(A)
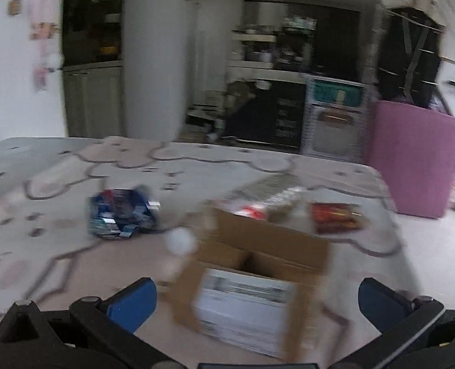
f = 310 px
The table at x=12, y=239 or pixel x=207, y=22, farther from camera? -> pixel x=207, y=22
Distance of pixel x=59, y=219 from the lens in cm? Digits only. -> 44.4
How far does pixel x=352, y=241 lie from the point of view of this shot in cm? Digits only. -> 40.8
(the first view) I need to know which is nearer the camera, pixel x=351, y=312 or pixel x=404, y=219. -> pixel x=351, y=312
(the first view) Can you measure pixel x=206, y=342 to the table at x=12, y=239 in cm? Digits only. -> 35.1
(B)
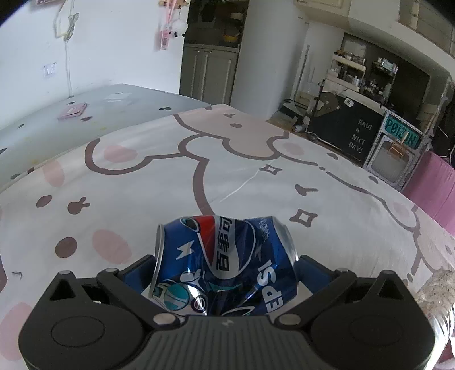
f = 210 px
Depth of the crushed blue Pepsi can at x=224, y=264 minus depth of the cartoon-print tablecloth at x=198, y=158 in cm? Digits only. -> -17.4
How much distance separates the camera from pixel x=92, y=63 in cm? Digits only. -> 53.0
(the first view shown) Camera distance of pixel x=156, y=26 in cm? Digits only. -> 202.2
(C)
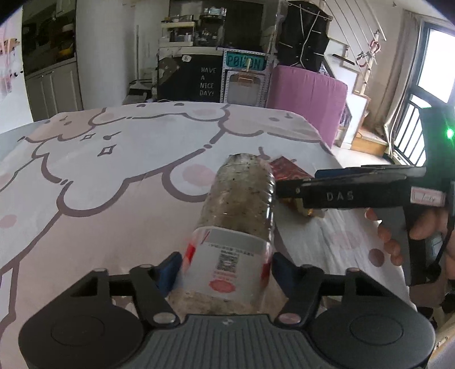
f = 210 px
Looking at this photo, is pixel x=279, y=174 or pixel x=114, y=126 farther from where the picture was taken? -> pixel x=114, y=126
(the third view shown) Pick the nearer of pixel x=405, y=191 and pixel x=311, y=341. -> pixel x=311, y=341
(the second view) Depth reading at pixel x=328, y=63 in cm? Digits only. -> 155.8
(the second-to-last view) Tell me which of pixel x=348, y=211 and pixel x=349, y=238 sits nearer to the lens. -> pixel x=349, y=238
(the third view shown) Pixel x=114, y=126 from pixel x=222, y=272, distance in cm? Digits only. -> 39.5
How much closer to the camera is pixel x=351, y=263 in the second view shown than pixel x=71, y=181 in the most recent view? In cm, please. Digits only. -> 4.9
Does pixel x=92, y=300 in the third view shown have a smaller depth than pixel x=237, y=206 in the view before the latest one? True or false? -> true
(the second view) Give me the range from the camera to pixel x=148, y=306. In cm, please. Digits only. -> 6.8
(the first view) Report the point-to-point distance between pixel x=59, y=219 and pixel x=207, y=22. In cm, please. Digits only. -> 237.8
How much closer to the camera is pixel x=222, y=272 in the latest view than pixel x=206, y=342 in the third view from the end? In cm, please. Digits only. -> 14.0
